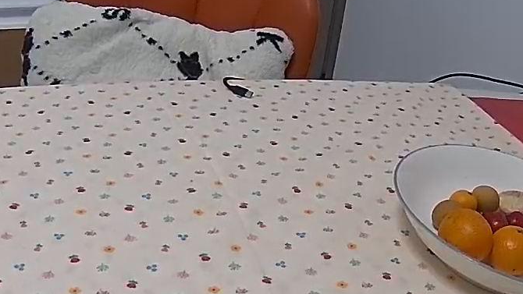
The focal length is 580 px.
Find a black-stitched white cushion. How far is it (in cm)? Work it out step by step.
Position in the image: (73, 42)
Edges: (24, 43), (286, 36)
Apparent size = sqrt((286 - 24)**2 + (43 - 36)**2) = 262 px
Physical size ~ 46.2 cm
Depth = focal length * physical size / apparent size = 580 * 46.2 / 262 = 102.3 cm
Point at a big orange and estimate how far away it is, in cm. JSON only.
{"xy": [464, 228], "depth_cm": 38.7}
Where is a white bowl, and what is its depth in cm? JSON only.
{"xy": [428, 175], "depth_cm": 48.0}
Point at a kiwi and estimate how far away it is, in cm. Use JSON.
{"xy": [489, 193], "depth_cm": 45.7}
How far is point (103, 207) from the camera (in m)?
0.436
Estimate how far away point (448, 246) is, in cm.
36.7
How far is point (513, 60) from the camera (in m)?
1.228
